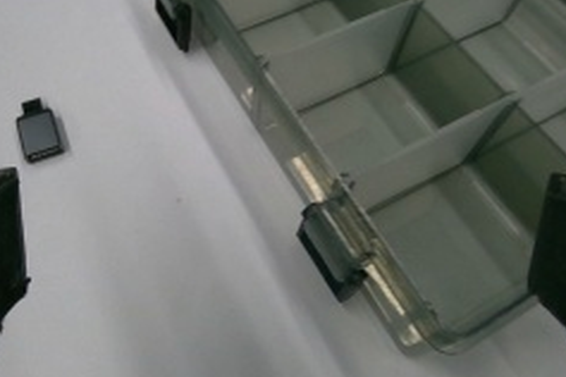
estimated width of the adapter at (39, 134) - 1.6 centimetres
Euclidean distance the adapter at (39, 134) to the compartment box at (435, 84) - 14.8 centimetres
